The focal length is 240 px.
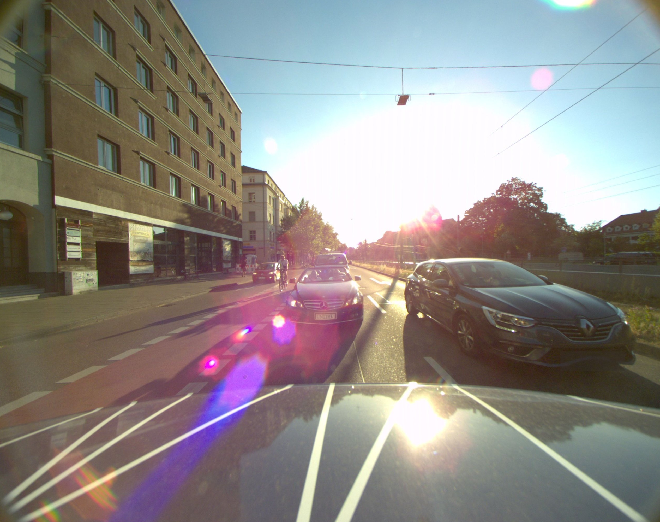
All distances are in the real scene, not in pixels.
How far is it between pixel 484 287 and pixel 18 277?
16.6 metres

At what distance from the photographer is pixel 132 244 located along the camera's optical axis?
14.2 metres

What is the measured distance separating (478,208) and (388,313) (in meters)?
69.0

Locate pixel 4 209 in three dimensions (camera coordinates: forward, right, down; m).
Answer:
(9.96, -13.36, -2.12)

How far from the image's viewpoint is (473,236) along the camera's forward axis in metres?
65.9

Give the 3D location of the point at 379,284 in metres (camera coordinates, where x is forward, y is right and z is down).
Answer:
(14.48, 3.06, 1.43)

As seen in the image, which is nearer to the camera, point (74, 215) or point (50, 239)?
point (50, 239)

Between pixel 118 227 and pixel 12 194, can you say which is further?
pixel 118 227

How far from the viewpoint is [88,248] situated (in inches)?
461

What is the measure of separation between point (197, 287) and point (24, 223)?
7.30 metres

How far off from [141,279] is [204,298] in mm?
6671

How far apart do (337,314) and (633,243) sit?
301 ft

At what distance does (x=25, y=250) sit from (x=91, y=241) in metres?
2.08

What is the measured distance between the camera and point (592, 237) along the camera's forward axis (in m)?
66.2

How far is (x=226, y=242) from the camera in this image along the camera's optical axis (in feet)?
86.1

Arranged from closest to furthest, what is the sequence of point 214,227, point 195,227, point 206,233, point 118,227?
point 118,227 < point 195,227 < point 206,233 < point 214,227

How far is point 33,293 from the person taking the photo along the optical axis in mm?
9807

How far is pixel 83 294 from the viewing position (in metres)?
11.2

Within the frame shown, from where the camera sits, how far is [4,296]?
29.3ft

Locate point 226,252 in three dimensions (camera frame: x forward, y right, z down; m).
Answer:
(26.22, -11.33, -0.93)

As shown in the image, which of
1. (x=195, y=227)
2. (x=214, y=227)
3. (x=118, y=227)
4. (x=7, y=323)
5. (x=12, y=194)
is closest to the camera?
(x=7, y=323)

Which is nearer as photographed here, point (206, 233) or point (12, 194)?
point (12, 194)

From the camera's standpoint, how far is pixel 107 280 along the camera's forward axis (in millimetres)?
13798
